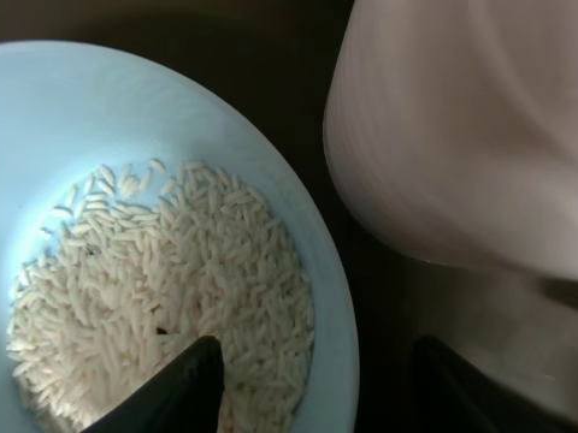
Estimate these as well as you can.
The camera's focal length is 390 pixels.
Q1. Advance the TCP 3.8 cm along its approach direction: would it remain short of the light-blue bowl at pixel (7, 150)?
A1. No.

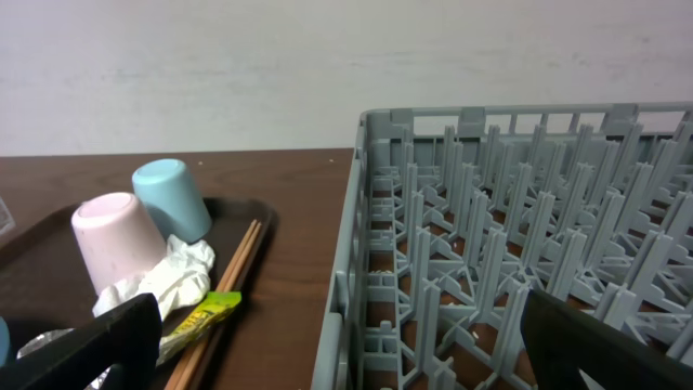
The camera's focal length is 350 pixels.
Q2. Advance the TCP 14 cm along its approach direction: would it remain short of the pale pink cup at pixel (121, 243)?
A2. Yes.

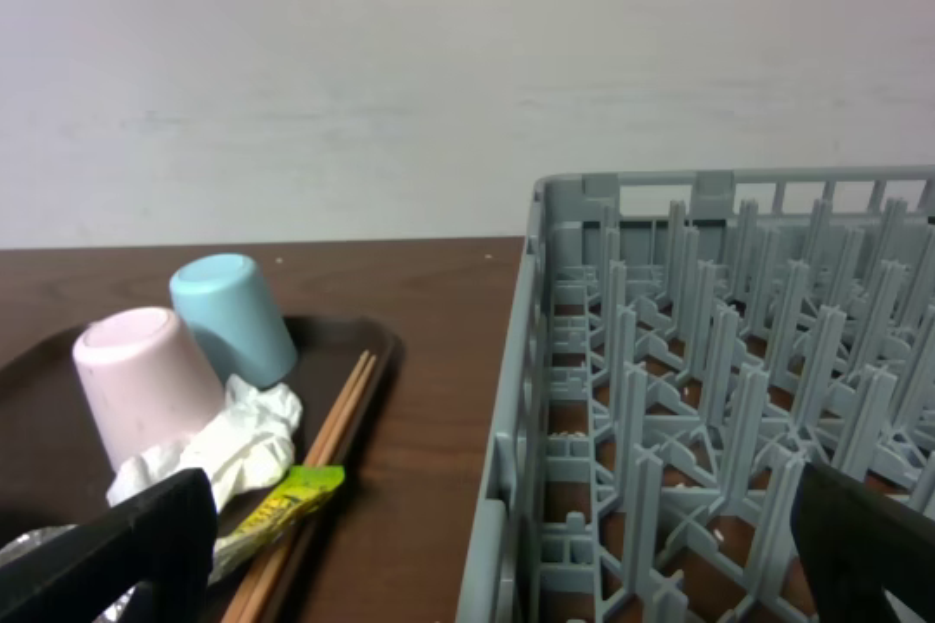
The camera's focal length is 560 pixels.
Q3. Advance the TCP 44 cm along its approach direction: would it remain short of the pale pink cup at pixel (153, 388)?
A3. No.

